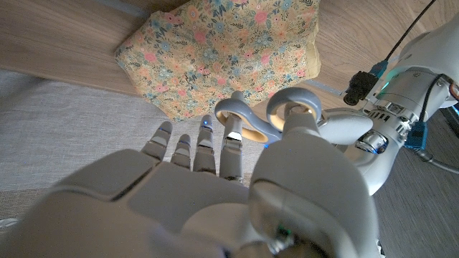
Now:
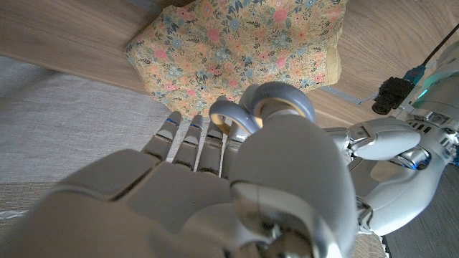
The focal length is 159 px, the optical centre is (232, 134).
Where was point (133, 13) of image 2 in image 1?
[121, 19]
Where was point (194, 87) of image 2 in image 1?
[184, 87]
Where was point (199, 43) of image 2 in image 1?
[186, 45]
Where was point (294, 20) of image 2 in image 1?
[273, 21]
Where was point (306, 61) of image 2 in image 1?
[288, 57]
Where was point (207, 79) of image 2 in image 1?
[197, 79]
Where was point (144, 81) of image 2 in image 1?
[135, 84]
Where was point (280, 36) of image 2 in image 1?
[262, 36]
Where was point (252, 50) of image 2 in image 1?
[237, 50]
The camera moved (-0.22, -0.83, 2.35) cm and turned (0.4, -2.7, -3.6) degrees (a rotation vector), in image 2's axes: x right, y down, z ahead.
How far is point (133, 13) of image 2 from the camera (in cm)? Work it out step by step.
Match in image 1: (121, 19)
Lens distortion: small, but non-square pixels can throw off triangulation
Depth by eye ≈ 30.8 cm
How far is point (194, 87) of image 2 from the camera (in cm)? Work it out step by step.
Match in image 1: (184, 87)
Lens distortion: small
Without the rotation = (184, 87) rotated by (-0.4, 2.7, 3.6) degrees = (195, 86)
Parallax in x = 195 - 194 = 1 px, too small to triangulate
Depth by eye ≈ 41.1 cm
